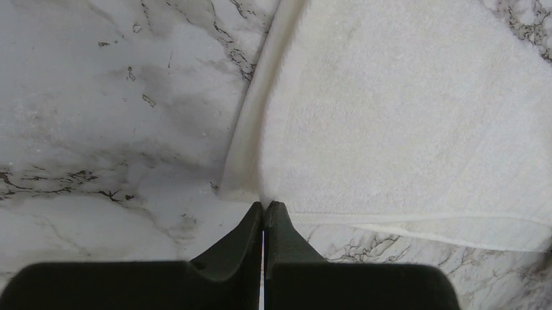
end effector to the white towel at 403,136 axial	63 millimeters.
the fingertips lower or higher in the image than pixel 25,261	Higher.
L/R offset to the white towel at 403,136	Right 88 millimeters.
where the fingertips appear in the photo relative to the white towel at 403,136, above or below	Below.
